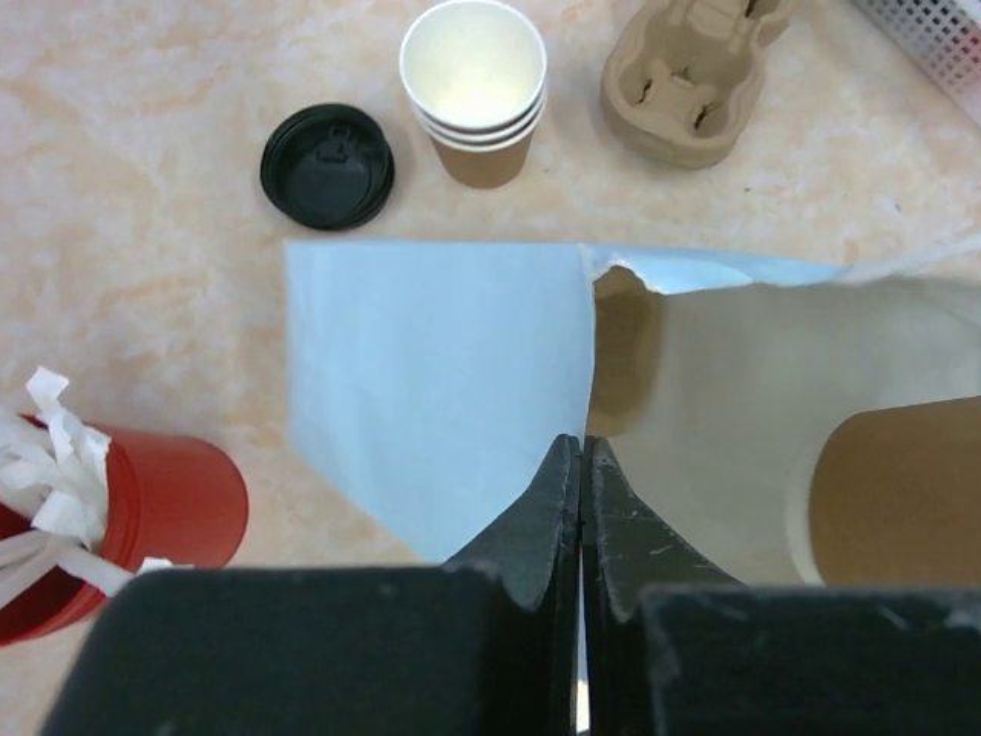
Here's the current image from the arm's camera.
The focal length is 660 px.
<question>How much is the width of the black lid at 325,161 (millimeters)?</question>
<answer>95</answer>
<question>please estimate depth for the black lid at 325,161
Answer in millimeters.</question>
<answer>481</answer>
